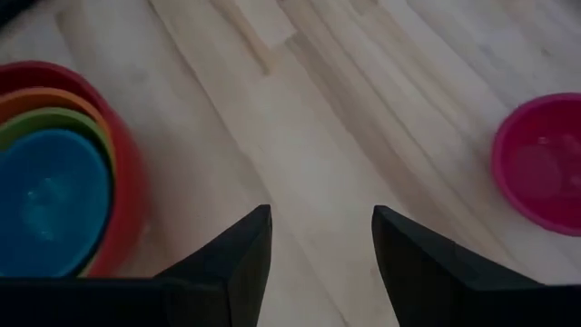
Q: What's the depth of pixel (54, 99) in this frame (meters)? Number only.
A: 0.287
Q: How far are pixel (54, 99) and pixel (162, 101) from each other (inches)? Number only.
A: 4.5
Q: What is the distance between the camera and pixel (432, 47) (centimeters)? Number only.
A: 32.4
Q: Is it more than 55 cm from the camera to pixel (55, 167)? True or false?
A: False
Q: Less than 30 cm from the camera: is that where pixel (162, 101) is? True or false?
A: False
